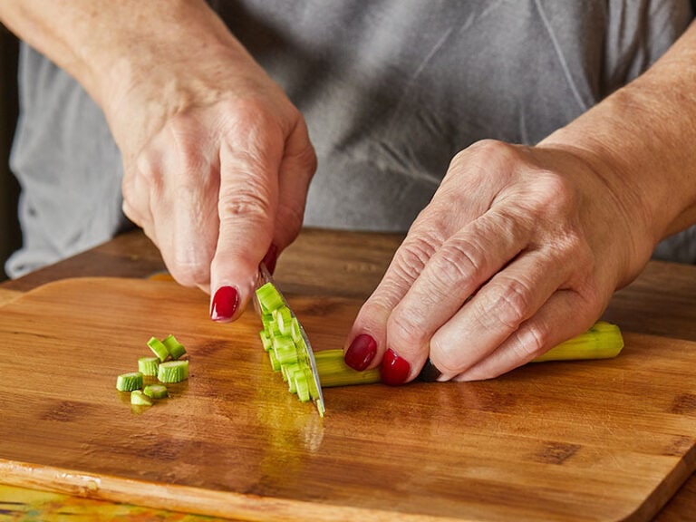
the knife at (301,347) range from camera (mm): 644
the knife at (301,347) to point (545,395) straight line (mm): 110
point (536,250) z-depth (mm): 648
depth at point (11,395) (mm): 636
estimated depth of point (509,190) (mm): 666
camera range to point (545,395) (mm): 642
